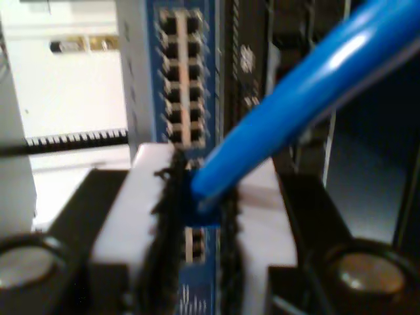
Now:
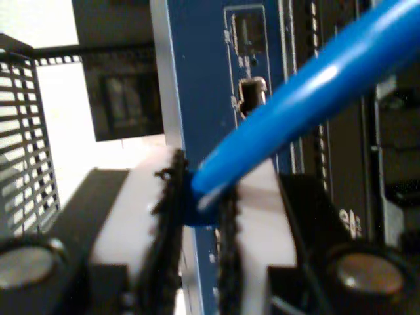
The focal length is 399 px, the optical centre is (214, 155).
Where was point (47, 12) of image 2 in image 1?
out of view
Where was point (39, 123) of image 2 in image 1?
out of view
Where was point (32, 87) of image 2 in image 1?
out of view
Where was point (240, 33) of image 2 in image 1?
out of view
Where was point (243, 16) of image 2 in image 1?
out of view
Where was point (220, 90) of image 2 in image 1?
out of view
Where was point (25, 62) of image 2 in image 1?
out of view
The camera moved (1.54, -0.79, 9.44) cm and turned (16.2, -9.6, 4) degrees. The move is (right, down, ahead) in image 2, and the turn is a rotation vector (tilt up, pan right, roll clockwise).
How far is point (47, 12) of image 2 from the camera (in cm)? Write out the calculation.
Same point in image 1: out of view, so can't triangulate
Depth by eye ≈ 95.3 cm
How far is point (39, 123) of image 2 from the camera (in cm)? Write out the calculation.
Same point in image 1: out of view, so can't triangulate
Depth by eye ≈ 53.7 cm
